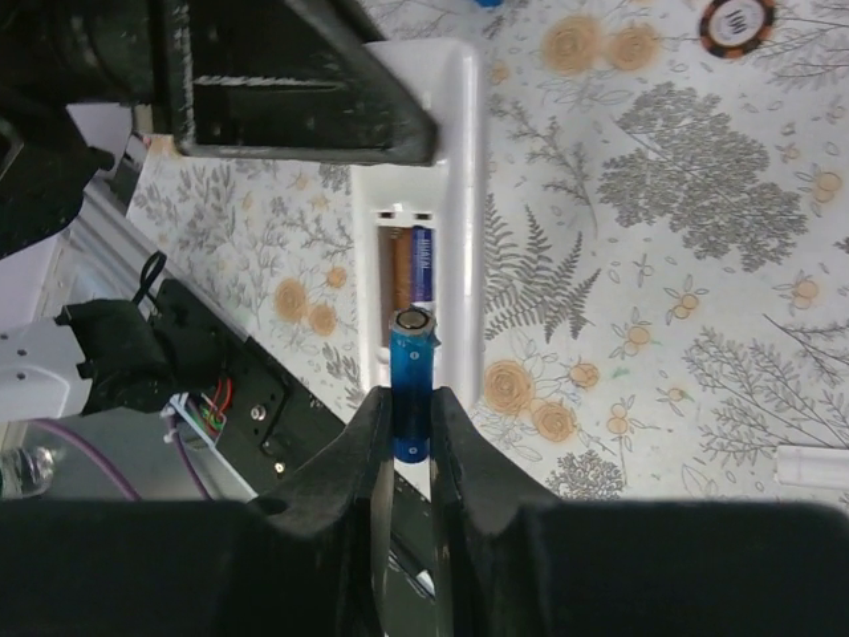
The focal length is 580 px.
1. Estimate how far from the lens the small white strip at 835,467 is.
12.5 inches
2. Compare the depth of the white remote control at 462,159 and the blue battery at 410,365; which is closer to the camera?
The blue battery
